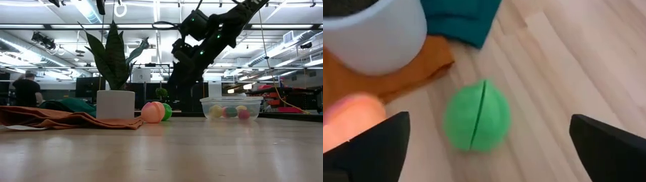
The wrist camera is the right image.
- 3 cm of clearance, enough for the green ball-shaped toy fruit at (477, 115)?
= Nope
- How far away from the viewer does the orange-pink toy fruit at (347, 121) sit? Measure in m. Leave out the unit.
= 0.153
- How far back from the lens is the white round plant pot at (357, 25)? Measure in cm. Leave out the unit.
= 15.4
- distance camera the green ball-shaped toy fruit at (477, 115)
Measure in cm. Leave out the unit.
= 15.0
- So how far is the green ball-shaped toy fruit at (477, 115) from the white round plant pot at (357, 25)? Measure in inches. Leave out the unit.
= 3.9
